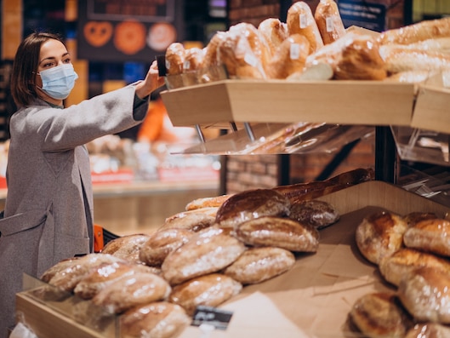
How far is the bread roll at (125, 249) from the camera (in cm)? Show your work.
Edge pixels: (101, 252), (148, 236)
Physical span: about 16.9 cm
Apparent span = sqrt((148 - 101)^2 + (252 - 236)^2) = 50 px
Focal length: about 690 px
Distance = focal length * physical span / apparent span = 690 * 16.9 / 50 = 233.2 cm
